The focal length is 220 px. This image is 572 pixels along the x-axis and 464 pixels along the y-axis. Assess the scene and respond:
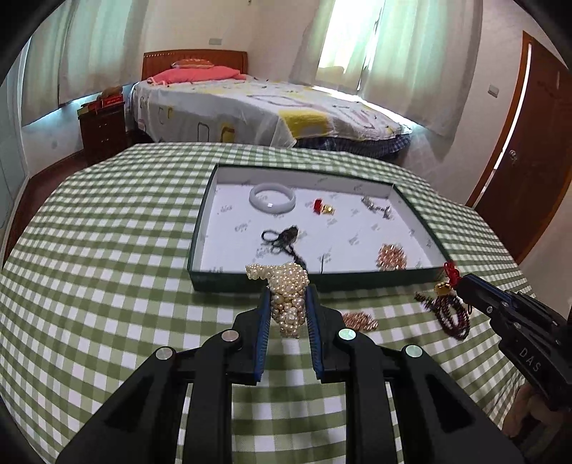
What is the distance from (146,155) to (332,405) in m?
0.578

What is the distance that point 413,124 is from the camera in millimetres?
1411

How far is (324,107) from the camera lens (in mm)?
885

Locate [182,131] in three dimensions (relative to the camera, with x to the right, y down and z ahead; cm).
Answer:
(-52.4, -53.2, 89.7)

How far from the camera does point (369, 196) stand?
0.400m

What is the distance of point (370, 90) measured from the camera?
144.0 centimetres

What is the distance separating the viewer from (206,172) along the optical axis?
366mm

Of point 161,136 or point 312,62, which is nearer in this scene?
point 161,136

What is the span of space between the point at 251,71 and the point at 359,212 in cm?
285.8

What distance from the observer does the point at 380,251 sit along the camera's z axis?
0.283m

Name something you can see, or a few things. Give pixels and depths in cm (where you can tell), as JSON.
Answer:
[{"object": "wooden door", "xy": [529, 142]}, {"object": "green tray", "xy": [200, 228], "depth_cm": 22.7}, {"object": "rose-gold chain", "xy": [391, 256]}, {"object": "small red-and-gold charm", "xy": [324, 206], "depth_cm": 33.4}, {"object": "bunched pearl necklace", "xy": [288, 296]}, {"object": "white bangle", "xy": [272, 198]}]

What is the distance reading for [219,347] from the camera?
0.221 ft

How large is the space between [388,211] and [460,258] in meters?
0.179

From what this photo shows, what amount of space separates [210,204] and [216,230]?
4.3 cm

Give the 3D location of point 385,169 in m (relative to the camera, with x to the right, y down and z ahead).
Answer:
(0.284, -0.207, 0.579)

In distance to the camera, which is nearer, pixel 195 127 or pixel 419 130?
pixel 195 127

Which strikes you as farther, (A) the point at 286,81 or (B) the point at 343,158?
(A) the point at 286,81

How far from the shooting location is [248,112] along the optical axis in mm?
602
